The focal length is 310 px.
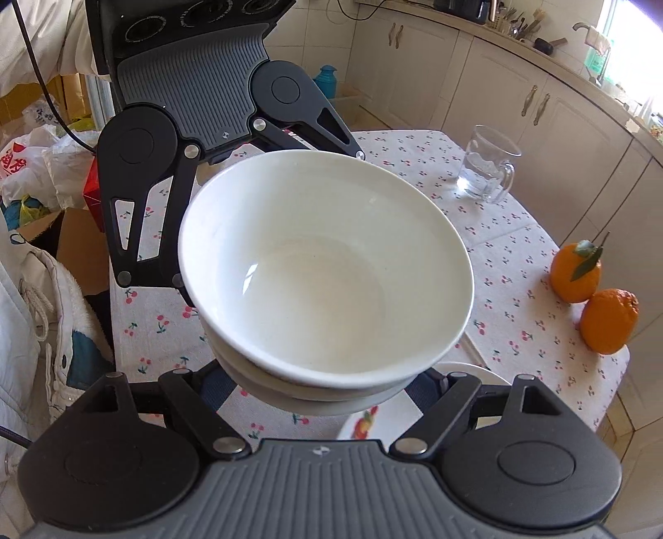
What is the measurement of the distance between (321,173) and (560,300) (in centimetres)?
37.8

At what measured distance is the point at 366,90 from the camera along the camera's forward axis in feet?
5.111

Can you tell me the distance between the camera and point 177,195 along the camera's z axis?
12.6 centimetres

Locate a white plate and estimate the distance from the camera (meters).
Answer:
(397,414), 0.205 meters

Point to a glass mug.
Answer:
(487, 165)

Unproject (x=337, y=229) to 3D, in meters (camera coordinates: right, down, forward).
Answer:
(0.008, -0.025, 0.140)

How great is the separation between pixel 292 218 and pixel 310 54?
6.080 feet

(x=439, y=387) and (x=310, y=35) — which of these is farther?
(x=310, y=35)

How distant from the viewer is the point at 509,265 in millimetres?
339

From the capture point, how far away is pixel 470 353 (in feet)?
0.853

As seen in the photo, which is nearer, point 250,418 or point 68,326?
point 250,418

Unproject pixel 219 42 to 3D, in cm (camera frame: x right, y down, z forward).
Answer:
(-5.0, -12.0, 11.1)

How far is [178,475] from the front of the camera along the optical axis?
0.044 meters

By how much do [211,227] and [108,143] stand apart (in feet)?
0.236

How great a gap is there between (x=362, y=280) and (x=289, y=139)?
0.084 meters

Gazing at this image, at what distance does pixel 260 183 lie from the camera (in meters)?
0.119

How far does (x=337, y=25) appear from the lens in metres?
1.320

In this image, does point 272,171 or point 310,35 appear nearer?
point 272,171

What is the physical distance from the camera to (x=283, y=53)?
1.377 meters
